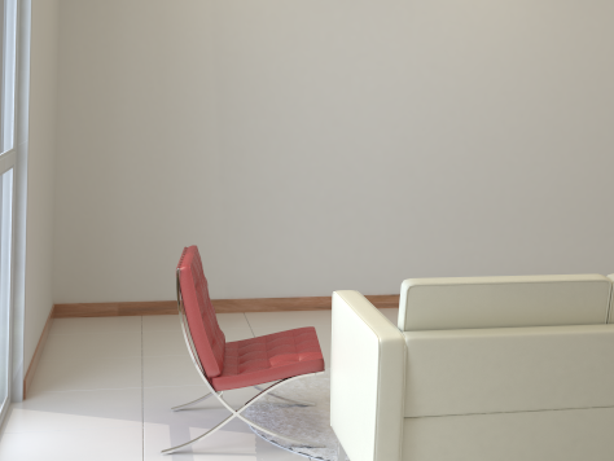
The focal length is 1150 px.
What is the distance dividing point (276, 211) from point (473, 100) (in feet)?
5.45

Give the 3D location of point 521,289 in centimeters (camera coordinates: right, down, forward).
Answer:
(77, 21, 416)

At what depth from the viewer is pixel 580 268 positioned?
8.68 metres

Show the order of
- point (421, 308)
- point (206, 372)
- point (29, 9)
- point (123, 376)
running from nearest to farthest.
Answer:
point (421, 308) → point (206, 372) → point (29, 9) → point (123, 376)

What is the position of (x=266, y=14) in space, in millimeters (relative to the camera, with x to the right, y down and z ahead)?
(-297, -1527, 8102)

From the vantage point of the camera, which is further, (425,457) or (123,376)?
(123,376)

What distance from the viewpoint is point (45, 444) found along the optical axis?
17.7 feet

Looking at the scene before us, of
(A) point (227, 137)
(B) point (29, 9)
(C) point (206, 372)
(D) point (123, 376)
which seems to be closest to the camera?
(C) point (206, 372)

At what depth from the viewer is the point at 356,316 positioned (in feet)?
14.6

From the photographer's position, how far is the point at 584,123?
854 cm

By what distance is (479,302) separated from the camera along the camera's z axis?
13.6ft

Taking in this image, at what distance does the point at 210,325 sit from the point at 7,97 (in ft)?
4.76

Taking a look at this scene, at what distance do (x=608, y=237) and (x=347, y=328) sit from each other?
4.59 m

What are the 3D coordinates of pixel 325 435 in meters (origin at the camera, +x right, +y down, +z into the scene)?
(0.09, 0.93, 5.46)

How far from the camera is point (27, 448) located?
211 inches

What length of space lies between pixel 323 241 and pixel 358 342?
396 centimetres

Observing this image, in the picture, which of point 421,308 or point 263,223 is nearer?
point 421,308

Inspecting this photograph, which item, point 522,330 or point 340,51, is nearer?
point 522,330

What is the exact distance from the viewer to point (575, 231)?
28.3 feet

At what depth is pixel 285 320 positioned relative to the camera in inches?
317

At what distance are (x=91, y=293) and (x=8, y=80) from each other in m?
2.86

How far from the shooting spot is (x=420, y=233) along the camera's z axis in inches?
333

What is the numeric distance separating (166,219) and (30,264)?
1972mm
